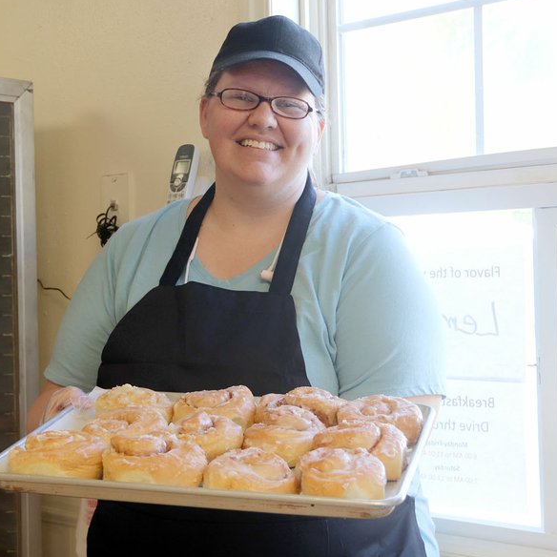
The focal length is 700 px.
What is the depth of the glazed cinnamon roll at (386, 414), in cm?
111.2
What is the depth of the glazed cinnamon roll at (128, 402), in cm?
122.9
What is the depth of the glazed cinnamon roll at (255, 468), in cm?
97.2
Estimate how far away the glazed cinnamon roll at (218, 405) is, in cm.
119.7
